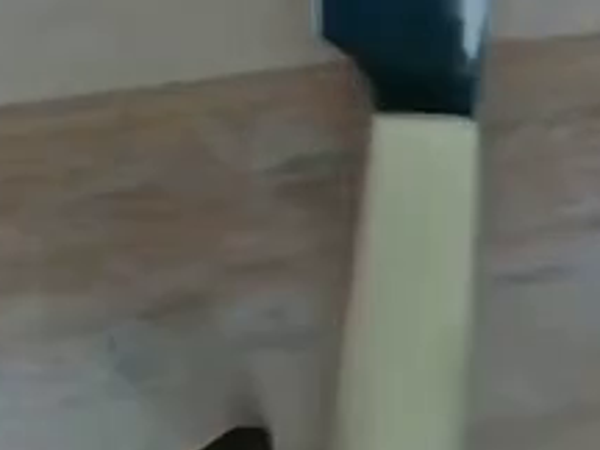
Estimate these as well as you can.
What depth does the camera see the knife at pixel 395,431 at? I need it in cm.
10 centimeters
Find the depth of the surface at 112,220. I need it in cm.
9 centimeters
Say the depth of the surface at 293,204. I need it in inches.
4 inches
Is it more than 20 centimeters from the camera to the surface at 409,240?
No
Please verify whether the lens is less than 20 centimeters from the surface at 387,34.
Yes
